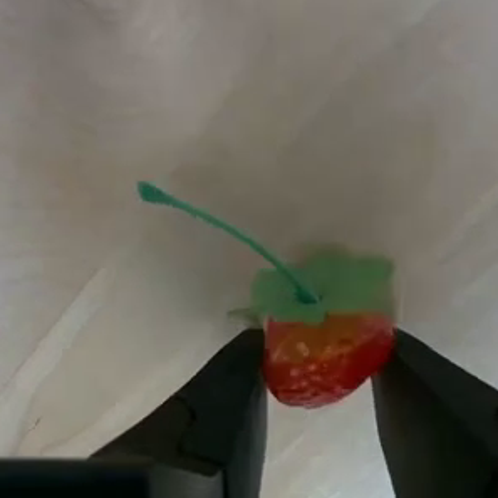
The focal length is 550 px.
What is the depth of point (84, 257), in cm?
10.9
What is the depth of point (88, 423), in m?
0.124
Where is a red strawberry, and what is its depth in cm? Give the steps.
Position in the image: (322, 356)
Opposite edges: (328, 316), (328, 403)
Apparent span = 403 - 316 = 87 px
True span: about 1.6 cm
Depth = focal length * true span / apparent span = 550 * 1.6 / 87 = 10.1 cm
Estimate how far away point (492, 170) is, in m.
0.103
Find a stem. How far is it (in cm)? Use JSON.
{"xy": [307, 299], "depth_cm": 10.9}
